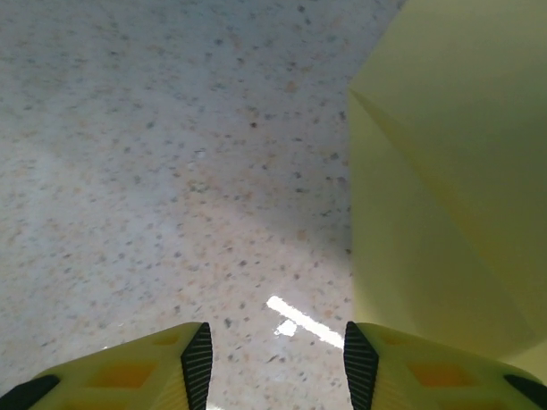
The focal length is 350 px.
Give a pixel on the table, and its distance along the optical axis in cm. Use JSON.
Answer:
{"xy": [120, 171], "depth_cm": 17.4}

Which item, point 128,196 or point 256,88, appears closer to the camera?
point 256,88

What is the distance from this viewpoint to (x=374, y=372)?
0.067m

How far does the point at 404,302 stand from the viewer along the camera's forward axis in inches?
4.82

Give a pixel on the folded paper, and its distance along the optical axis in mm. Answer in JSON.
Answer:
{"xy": [460, 171], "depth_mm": 112}

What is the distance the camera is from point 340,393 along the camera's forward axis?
135mm

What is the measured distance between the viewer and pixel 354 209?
0.127m

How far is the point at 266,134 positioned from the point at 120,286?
0.112 meters

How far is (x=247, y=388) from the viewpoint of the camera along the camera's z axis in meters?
0.153

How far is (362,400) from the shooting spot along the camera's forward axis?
3.01 inches

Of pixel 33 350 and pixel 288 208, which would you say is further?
pixel 33 350

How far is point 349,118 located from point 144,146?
0.097 metres

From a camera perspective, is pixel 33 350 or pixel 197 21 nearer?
pixel 197 21

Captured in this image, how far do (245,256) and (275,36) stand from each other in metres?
0.089

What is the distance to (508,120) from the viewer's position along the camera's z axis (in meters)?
0.106

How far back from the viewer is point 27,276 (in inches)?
8.39

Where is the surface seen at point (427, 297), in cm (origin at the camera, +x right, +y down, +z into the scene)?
(5.3, 3.2, 11.9)

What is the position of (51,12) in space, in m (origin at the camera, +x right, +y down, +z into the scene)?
(-0.118, -0.102, 0.186)

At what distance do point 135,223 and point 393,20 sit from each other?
0.141 m
